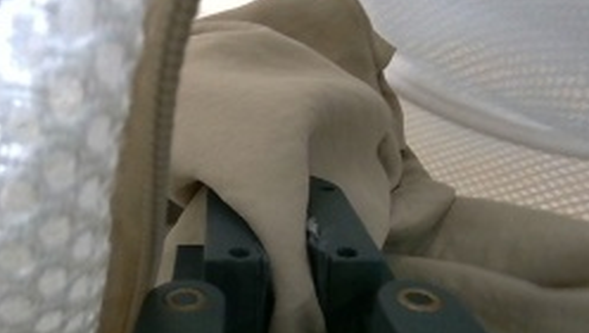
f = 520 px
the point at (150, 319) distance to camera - 63 mm
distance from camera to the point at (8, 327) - 63 mm
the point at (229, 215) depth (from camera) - 86 mm
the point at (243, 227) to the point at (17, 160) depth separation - 26 mm
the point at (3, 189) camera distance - 58 mm
